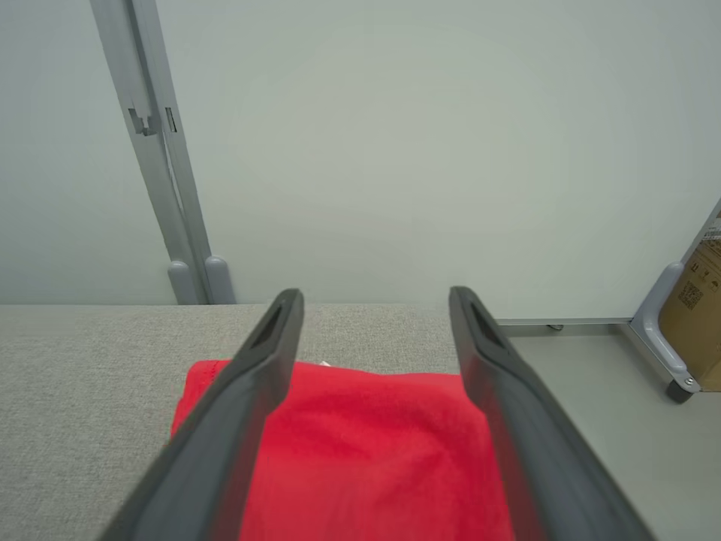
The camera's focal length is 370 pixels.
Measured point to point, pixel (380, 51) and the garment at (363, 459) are 45.7 centimetres apart.
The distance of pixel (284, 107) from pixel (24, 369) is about 40.9 centimetres.
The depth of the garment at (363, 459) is 20.0 centimetres.
